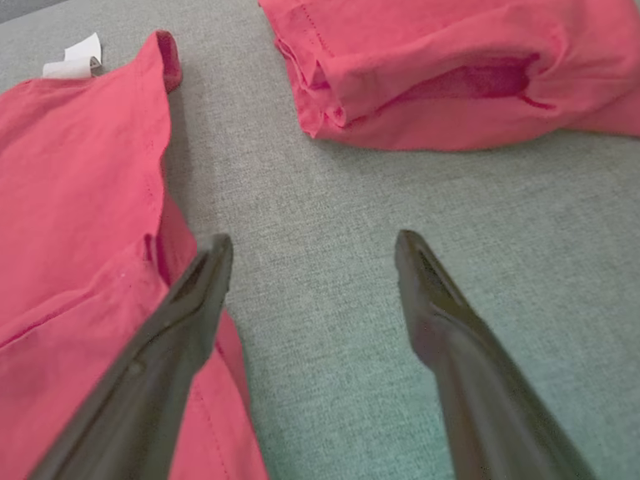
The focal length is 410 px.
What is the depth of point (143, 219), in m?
0.17
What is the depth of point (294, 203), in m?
0.18
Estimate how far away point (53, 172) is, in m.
0.20
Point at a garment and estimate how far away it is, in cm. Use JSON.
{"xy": [461, 38], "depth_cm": 15.1}
